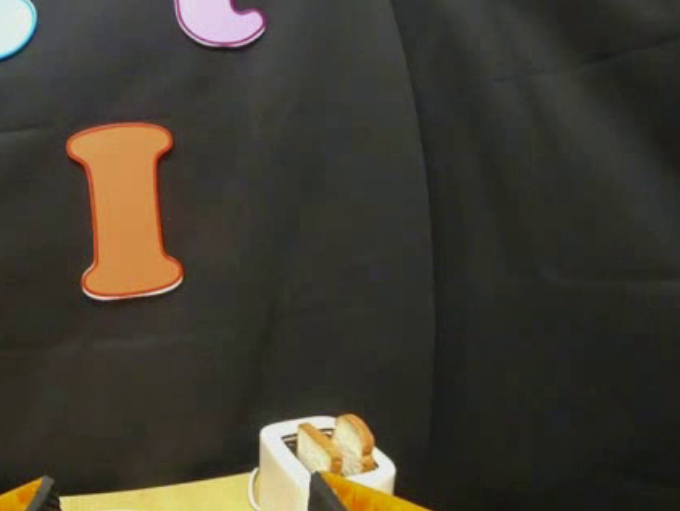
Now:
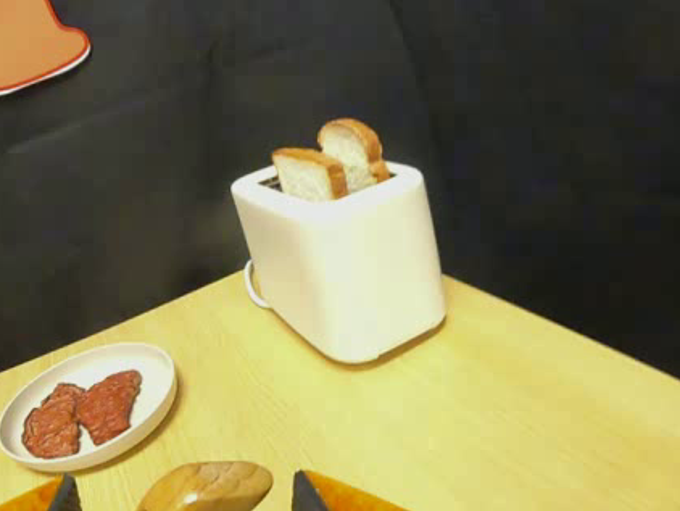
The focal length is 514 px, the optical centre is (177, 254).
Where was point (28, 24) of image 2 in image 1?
[138, 245]
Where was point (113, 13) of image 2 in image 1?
[209, 251]
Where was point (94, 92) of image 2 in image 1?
[174, 316]
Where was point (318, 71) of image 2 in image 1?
[357, 332]
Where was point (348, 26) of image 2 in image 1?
[398, 283]
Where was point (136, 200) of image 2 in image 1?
[183, 401]
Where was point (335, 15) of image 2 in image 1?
[390, 273]
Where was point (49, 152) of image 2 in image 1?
[127, 350]
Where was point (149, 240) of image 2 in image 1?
[183, 432]
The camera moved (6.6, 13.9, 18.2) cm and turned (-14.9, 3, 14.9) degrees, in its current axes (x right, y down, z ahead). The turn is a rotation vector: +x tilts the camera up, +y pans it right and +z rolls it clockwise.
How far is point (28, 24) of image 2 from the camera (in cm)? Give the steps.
In image 1: (138, 245)
Lens distortion: too large to triangulate
Depth ≈ 60.4 cm
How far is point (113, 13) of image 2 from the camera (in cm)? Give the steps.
In image 1: (209, 251)
Lens distortion: too large to triangulate
Depth ≈ 62.7 cm
